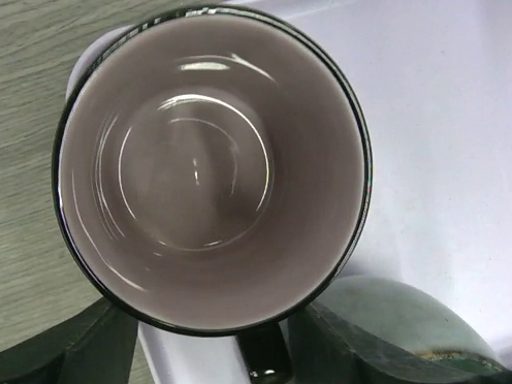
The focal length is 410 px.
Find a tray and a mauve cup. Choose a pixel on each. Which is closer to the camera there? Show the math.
Tray: pixel (447, 76), depth ~ 20.1 cm
Mauve cup: pixel (211, 170), depth ~ 15.6 cm
Depths: 15.6 < 20.1
Closer to the camera: mauve cup
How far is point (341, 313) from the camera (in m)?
0.158
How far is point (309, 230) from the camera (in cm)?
13.4
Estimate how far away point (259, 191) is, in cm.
15.8
